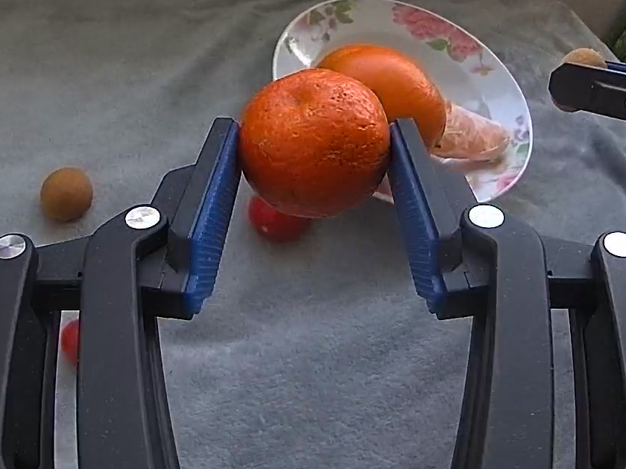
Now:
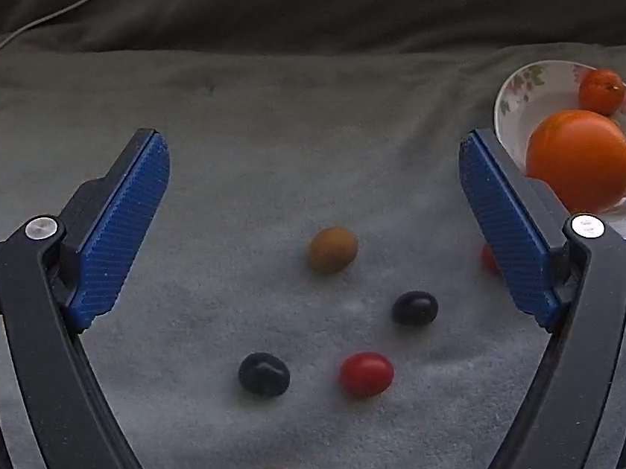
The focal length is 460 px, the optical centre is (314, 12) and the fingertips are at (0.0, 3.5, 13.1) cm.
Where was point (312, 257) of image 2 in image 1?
[42, 202]
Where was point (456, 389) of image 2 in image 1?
[207, 379]
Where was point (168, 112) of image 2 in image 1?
out of view
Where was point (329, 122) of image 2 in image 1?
[92, 58]
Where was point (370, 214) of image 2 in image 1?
[119, 157]
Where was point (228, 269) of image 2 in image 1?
out of view
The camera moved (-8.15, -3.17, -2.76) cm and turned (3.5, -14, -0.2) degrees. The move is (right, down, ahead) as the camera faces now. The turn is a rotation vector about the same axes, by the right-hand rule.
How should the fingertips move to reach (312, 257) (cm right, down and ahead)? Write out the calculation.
Match in image 1: (42, 202)
Lens distortion: too large to triangulate
Depth by eye ≈ 22.1 cm
Right of the camera ≈ -0.1 cm
Down from the camera ≈ 13.2 cm
Offset = (right, down, depth) − fingertips = (-0.1, 13.2, 22.1) − (0.0, 3.5, 13.1) = (-0.1, 9.7, 9.0) cm
Between the fingers? no
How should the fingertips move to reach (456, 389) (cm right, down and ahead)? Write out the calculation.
Match in image 1: (207, 379)
Lens distortion: too large to triangulate
Depth by eye ≈ 16.4 cm
Right of the camera ≈ 7.1 cm
Down from the camera ≈ 19.0 cm
Offset = (right, down, depth) − fingertips = (7.1, 19.0, 16.4) − (0.0, 3.5, 13.1) = (7.1, 15.5, 3.3) cm
Between the fingers? no
